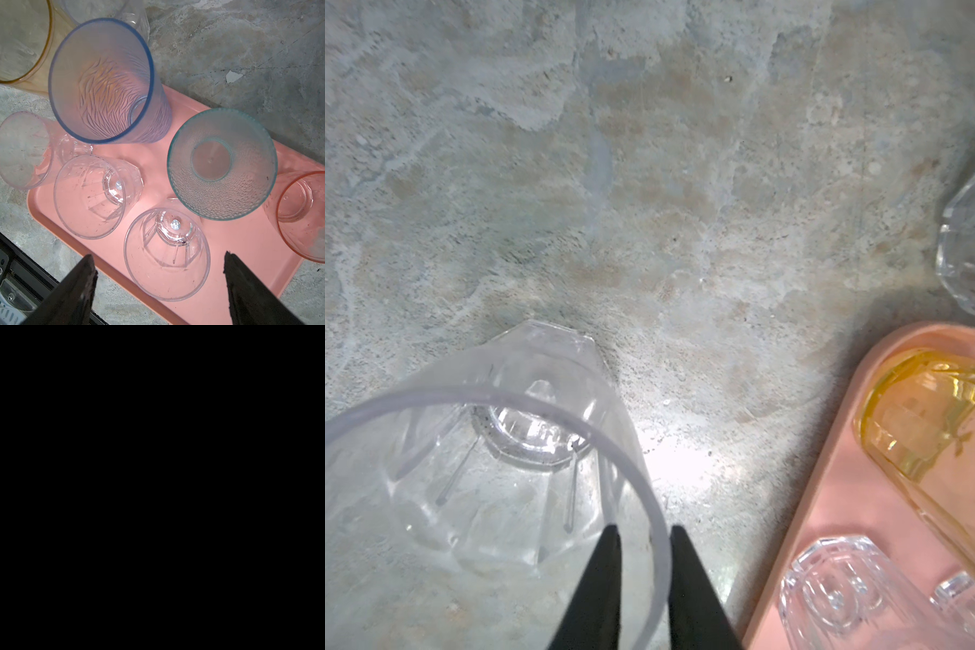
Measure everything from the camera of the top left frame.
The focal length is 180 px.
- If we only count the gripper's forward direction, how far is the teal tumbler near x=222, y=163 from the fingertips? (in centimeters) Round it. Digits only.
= 6
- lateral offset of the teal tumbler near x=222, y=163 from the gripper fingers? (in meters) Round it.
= right: 0.05
